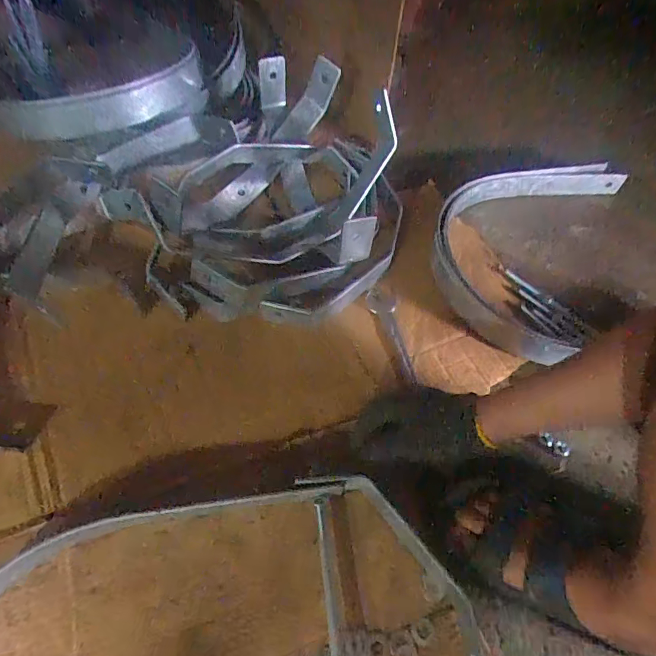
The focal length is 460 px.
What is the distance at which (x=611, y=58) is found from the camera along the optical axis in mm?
758

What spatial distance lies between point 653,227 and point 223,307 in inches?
31.17

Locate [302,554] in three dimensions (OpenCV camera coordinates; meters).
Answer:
(-0.027, 0.245, 0.489)

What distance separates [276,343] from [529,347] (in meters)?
0.352

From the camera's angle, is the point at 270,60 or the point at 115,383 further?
the point at 270,60

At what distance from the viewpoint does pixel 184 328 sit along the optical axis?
0.627m

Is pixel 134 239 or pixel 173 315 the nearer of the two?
pixel 173 315

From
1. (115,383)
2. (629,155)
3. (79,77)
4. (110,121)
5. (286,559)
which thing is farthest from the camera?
(79,77)

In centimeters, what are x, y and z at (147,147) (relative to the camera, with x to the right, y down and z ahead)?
(-28.1, -28.0, 73.7)

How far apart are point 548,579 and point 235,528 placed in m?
0.333

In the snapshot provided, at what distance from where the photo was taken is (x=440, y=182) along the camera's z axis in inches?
37.47

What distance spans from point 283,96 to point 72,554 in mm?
699

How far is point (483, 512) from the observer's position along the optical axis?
19.47 inches

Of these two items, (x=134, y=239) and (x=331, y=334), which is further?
(x=134, y=239)

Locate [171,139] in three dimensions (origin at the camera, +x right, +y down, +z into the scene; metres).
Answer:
(-0.244, -0.295, 0.739)

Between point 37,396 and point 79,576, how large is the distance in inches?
9.18

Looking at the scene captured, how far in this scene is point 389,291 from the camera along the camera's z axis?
0.677 metres

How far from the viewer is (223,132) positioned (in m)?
0.737

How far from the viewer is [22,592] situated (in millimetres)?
463

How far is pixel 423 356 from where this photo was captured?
64.7cm

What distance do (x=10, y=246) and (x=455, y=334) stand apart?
0.652m

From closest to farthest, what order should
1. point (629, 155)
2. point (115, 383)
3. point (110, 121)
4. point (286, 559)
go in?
point (286, 559) → point (115, 383) → point (110, 121) → point (629, 155)

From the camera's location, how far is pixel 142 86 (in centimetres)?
70.6
